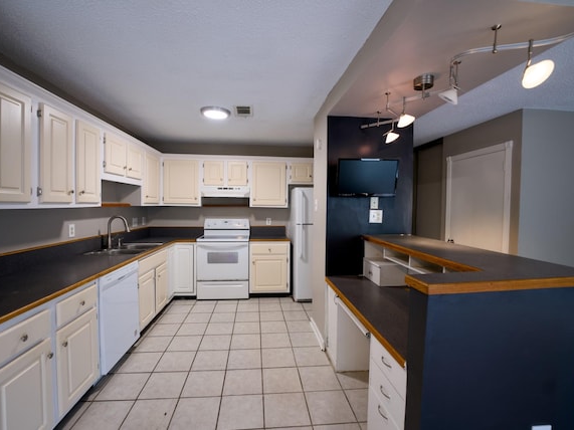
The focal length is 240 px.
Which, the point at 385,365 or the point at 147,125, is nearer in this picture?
the point at 385,365

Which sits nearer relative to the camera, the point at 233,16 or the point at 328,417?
the point at 233,16

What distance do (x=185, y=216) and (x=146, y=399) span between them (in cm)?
280

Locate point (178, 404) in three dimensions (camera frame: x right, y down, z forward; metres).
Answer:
(-0.80, 1.38, 1.70)

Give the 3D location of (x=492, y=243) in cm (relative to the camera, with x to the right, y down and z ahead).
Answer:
(249, 35, 302)

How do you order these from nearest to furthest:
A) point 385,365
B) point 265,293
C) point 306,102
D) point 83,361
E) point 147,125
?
point 385,365
point 83,361
point 306,102
point 147,125
point 265,293

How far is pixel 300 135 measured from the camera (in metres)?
3.57

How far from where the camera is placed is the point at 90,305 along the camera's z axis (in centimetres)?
169

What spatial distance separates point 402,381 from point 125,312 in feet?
7.46

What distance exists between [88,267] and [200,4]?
2.04 meters

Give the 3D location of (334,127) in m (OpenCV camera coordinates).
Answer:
(0.45, -0.85, 2.32)

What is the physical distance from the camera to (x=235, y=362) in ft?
7.18

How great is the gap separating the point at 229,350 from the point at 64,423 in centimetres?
124

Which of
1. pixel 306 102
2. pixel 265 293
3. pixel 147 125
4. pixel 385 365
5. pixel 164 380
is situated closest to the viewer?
pixel 385 365

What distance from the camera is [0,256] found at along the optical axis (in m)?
1.58

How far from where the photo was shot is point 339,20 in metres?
1.35

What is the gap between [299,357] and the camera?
2.29 m

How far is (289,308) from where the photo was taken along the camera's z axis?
3393 millimetres

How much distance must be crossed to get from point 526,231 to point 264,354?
10.1 feet

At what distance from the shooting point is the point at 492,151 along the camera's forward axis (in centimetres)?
299

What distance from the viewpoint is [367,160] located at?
2.13 meters

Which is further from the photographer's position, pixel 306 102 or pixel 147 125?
pixel 147 125

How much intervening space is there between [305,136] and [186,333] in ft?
10.0
